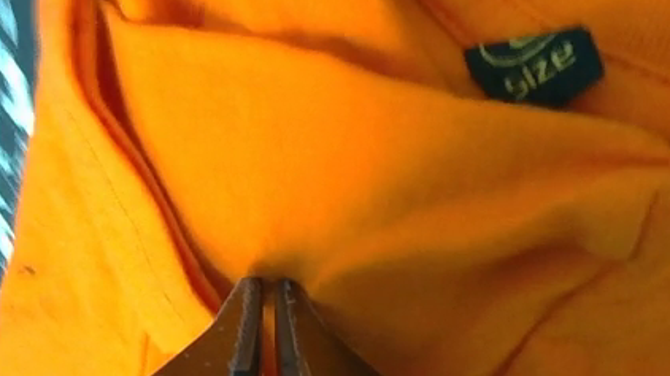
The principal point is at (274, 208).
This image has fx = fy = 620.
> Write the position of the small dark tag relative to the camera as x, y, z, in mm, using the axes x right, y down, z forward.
(42, -22, 97)
